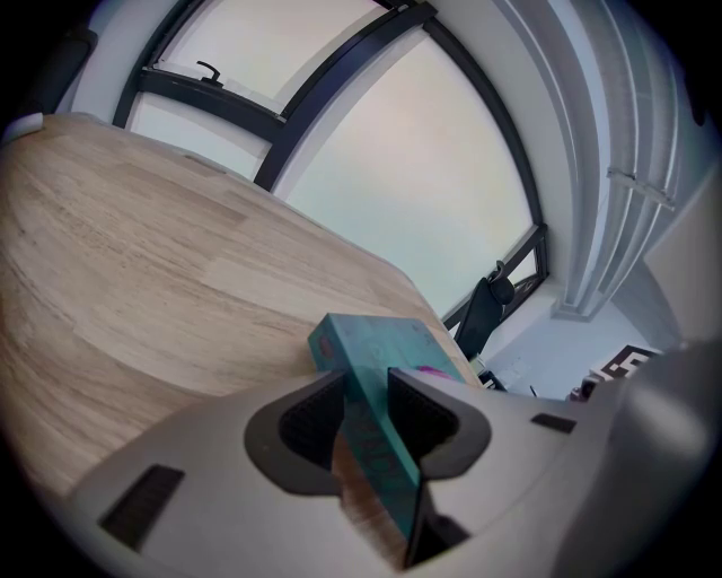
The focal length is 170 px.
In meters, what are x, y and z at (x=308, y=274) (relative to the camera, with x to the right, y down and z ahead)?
(-0.068, -0.019, 0.212)

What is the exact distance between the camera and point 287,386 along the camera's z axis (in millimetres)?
82

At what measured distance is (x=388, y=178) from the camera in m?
0.699

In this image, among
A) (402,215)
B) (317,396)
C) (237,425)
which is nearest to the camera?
(237,425)

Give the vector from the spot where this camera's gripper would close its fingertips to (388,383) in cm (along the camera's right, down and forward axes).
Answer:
(1.0, 0.9, -0.6)

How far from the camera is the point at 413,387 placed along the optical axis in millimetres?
85

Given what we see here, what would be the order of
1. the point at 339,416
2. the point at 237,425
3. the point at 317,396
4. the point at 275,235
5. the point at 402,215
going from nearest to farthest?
the point at 237,425
the point at 317,396
the point at 339,416
the point at 275,235
the point at 402,215

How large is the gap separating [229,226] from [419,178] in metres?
0.839

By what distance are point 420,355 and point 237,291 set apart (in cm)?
17.7

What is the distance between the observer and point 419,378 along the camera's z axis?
9.5 centimetres

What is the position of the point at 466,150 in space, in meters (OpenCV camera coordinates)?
(0.536, -0.716, 0.646)

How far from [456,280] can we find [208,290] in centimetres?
138.5

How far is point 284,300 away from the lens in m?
0.155

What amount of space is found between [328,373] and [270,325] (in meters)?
0.062

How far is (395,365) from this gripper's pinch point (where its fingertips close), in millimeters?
32

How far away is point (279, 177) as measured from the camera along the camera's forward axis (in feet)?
1.823

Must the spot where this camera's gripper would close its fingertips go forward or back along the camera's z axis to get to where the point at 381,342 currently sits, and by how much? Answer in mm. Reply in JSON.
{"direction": "forward", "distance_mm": 31}

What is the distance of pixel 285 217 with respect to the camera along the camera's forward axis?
298mm

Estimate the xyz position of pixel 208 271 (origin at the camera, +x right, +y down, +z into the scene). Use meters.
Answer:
(-0.129, -0.016, 0.114)

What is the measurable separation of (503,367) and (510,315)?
0.671 metres

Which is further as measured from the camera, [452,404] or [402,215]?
[402,215]

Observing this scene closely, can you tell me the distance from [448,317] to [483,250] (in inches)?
24.93

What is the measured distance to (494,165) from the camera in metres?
0.705

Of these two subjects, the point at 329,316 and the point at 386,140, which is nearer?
the point at 329,316

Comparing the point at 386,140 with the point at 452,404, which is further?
the point at 386,140

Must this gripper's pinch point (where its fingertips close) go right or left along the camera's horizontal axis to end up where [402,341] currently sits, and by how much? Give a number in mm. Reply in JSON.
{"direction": "right", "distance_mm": 30}

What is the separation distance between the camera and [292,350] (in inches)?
4.84
